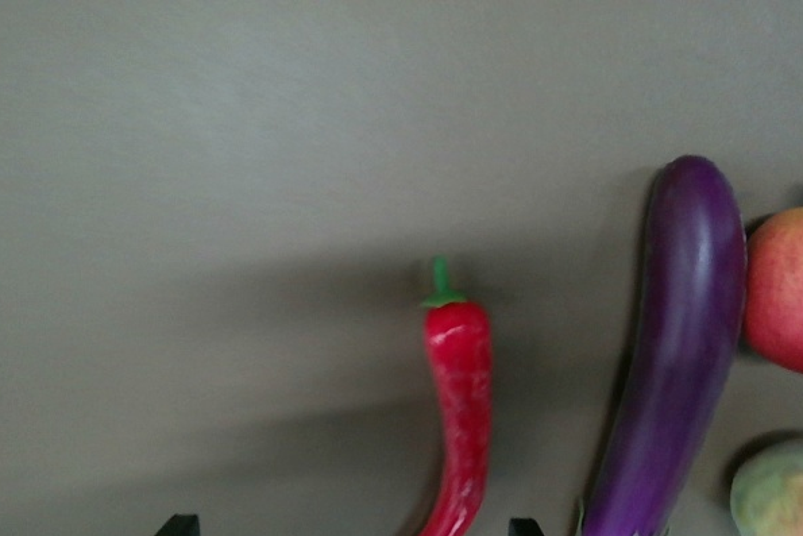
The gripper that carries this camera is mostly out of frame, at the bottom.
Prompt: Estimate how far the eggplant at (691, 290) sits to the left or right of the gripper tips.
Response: 14.0 centimeters to the right

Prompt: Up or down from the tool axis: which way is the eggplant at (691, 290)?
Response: up

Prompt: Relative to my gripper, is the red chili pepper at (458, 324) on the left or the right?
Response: right

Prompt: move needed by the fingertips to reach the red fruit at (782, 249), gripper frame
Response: 17.4 centimeters to the right / 9.1 centimeters up / 6.0 centimeters forward

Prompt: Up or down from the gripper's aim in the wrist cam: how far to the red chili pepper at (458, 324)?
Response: 5.9 centimeters up

